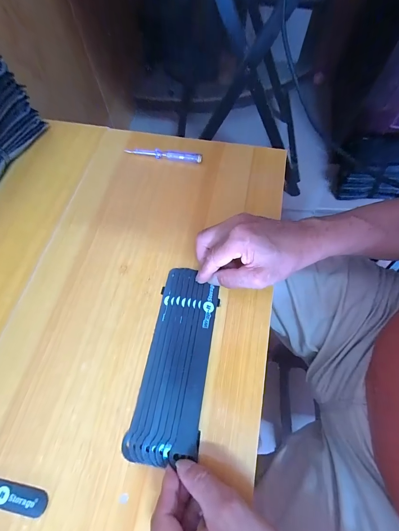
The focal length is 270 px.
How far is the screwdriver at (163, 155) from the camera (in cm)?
40.6
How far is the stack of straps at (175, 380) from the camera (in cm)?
28.9
